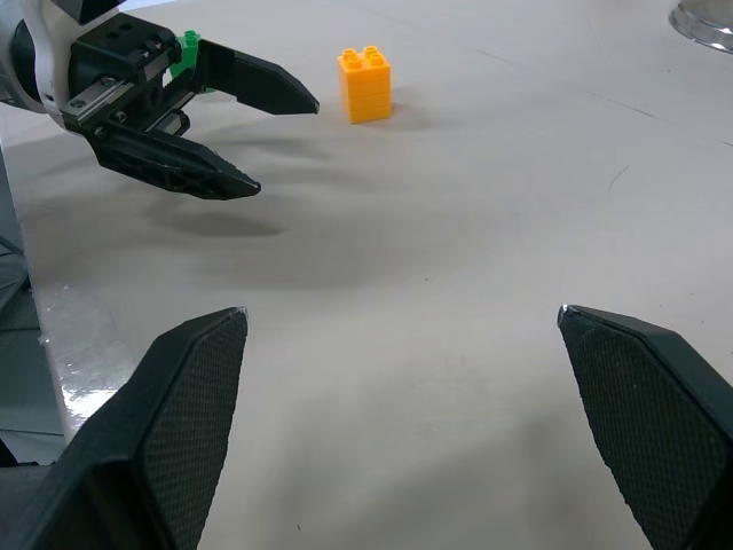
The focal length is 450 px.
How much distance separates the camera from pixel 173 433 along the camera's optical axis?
0.063m

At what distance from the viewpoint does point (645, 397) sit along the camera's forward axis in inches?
2.85

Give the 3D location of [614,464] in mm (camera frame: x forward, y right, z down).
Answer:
(80, 44, 33)

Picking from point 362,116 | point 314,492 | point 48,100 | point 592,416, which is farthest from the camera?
point 362,116

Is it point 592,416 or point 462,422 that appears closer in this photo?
point 592,416

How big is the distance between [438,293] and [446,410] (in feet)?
0.177

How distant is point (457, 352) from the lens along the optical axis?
166 mm

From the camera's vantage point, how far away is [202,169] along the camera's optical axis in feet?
0.671

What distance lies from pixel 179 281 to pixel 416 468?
0.133 metres

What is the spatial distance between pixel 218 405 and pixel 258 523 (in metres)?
0.063

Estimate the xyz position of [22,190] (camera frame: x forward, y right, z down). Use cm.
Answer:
(27.7, -21.0, -5.2)

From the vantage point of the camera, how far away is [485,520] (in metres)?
0.119

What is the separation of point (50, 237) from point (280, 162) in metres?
0.131

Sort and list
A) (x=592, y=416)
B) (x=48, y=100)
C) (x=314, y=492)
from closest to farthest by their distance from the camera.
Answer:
1. (x=592, y=416)
2. (x=314, y=492)
3. (x=48, y=100)

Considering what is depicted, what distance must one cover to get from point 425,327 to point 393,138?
15.9cm

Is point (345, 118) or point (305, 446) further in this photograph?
point (345, 118)

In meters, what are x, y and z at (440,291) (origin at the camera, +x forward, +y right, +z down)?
(0.189, 0.032, 0.007)

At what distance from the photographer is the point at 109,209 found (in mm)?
252

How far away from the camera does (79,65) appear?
19.9cm

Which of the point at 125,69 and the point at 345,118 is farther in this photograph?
the point at 345,118

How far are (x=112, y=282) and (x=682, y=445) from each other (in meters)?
0.219

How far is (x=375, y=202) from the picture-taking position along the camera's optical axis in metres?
0.240

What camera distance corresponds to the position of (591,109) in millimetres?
305
